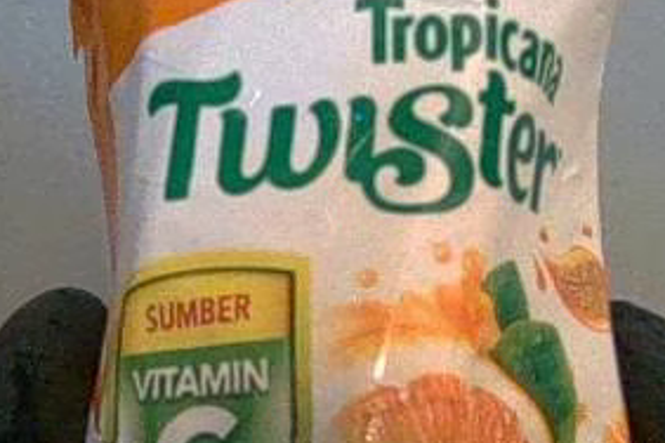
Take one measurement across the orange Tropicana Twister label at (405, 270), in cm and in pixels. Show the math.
True size ≈ 4.1 cm
Endpoints: (114, 270), (607, 270)
Size in pixels = 607 − 114 = 493 px
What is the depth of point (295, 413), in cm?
6.7
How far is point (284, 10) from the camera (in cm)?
7.3
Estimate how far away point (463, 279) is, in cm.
6.9
